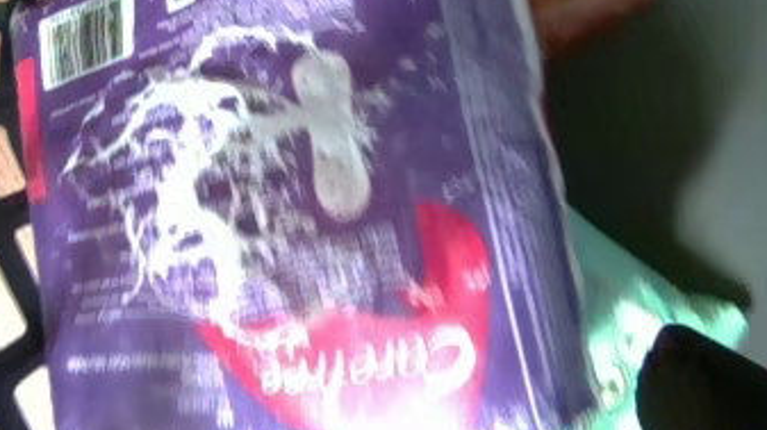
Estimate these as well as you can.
In a selfie-style mirrored version of this photo, is the barcode label seen at (87,32) on the left side?
No
Using pixel coordinates with the origin at the top-left corner, does the barcode label seen at (87,32) have a larger x value than the green packet seen at (633,301)?
No
A puck slides from the green packet seen at (633,301) horizontally toward the right border of the image. Will it go over the image's central vertical line?
No
